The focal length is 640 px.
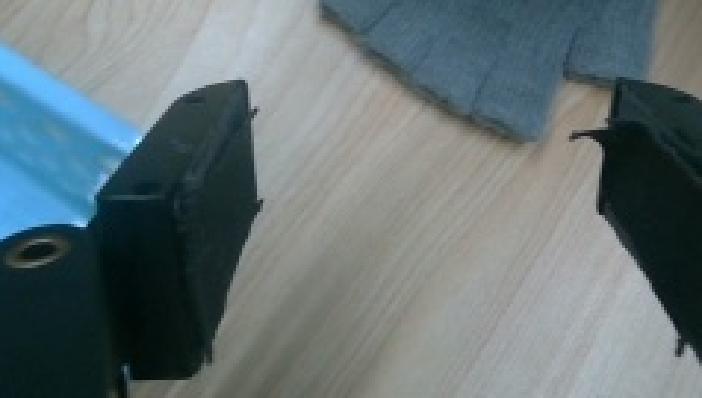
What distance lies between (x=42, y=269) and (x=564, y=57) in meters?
0.201

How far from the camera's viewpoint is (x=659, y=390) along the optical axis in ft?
0.643

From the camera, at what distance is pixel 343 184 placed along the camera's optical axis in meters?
0.210

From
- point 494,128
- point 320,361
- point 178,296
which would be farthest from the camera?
point 494,128

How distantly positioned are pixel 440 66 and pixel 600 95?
0.203 ft

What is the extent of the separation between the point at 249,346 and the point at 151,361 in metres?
0.112

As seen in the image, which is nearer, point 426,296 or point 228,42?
point 426,296

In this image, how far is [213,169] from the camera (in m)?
0.084

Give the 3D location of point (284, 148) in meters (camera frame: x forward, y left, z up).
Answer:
(0.213, 0.022, 0.017)

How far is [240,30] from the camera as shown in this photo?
0.227 metres

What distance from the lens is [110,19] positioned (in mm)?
225

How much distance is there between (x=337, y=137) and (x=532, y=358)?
0.093 metres

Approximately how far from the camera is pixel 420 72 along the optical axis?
219mm

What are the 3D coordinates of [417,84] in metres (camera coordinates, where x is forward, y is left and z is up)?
(0.219, -0.023, 0.040)

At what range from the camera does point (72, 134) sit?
0.427 feet

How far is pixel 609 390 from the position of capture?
19.5 cm

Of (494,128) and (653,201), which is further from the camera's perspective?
(494,128)

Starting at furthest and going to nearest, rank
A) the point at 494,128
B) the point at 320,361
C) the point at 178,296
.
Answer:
1. the point at 494,128
2. the point at 320,361
3. the point at 178,296

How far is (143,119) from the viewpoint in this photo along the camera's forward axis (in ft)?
0.699

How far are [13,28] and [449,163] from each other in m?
0.157

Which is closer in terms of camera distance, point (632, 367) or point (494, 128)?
point (632, 367)

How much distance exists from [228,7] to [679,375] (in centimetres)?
19.5

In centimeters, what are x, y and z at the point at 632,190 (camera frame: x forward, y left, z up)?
(9.5, -4.3, 0.1)
